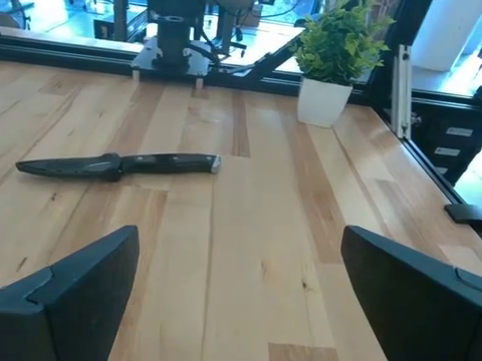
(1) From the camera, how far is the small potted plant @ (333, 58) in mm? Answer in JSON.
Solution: {"answer_mm": 419}
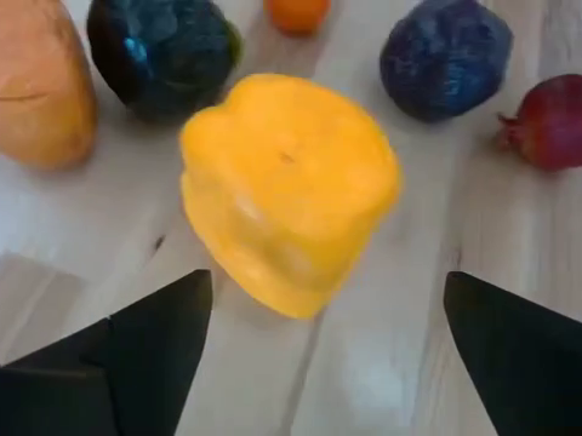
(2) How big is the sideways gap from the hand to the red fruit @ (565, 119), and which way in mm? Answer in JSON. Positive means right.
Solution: {"right_mm": 112}
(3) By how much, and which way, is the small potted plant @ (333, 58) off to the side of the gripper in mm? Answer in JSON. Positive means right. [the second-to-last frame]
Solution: {"right_mm": 140}
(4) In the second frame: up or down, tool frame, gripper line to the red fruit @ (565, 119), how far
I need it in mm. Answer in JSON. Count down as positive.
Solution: {"down_mm": -36}
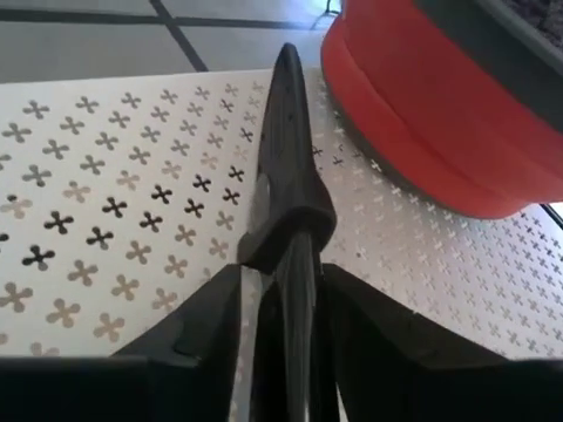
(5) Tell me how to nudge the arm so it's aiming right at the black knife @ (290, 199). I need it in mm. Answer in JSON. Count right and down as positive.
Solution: {"right_mm": 0, "down_mm": -25}
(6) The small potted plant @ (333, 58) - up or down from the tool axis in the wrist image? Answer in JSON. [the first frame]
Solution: {"answer": "up"}
